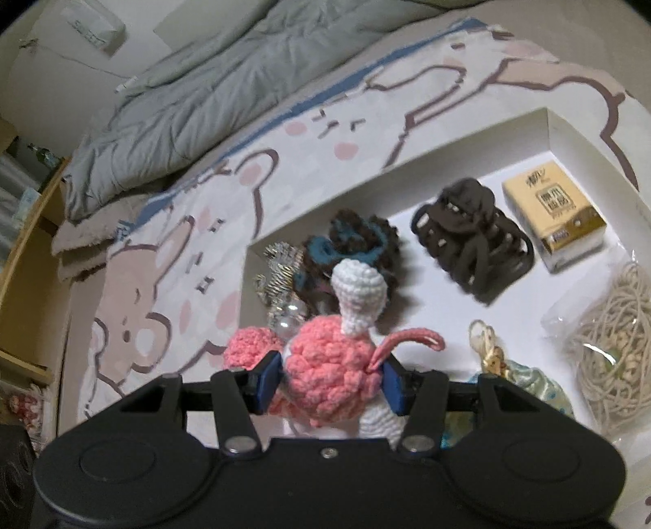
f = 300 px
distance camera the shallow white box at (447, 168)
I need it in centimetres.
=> 23.0 cm.
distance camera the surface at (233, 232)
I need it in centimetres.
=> 39.4 cm.
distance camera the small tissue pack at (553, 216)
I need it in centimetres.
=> 16.1 cm.
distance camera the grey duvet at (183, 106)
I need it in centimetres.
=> 59.4 cm.
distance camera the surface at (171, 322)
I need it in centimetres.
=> 38.7 cm.
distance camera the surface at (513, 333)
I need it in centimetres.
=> 17.2 cm.
